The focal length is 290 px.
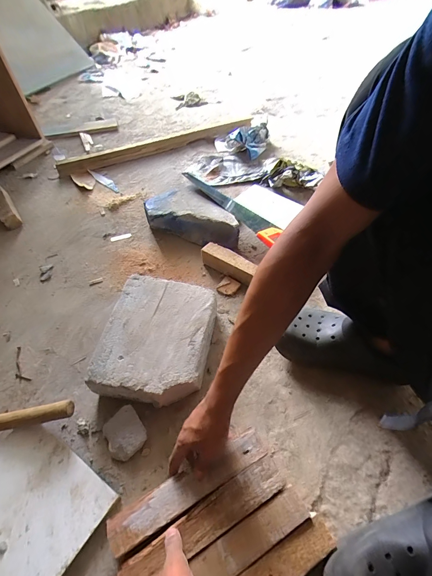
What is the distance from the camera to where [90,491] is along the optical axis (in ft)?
1.484

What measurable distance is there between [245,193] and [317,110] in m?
0.825

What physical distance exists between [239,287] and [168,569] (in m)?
0.503

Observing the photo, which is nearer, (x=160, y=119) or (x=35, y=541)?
(x=35, y=541)

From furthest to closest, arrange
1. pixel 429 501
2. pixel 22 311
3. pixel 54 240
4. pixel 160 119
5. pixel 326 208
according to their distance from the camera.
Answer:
1. pixel 160 119
2. pixel 54 240
3. pixel 22 311
4. pixel 429 501
5. pixel 326 208

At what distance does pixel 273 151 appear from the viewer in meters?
1.151

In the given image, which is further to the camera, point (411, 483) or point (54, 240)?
point (54, 240)

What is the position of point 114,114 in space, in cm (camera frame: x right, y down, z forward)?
(-46.2, -79.0, 134.2)

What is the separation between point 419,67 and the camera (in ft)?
0.728

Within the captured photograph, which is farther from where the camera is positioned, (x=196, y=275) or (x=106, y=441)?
(x=196, y=275)

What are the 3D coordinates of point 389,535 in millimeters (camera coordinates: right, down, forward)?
(219, 313, 372)

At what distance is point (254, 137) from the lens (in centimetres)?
111.2

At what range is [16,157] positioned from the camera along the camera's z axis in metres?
1.056

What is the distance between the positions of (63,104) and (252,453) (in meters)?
1.692

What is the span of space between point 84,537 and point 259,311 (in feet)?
1.338

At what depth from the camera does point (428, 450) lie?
491 mm

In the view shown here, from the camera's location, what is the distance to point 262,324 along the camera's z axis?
0.366m

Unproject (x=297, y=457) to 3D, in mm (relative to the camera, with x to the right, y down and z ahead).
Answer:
(135, 281, 487)

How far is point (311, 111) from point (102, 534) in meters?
1.679

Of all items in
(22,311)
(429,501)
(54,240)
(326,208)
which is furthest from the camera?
(54,240)

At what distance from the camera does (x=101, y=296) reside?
710mm

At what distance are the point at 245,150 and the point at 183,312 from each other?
2.645ft

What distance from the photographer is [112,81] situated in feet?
5.274
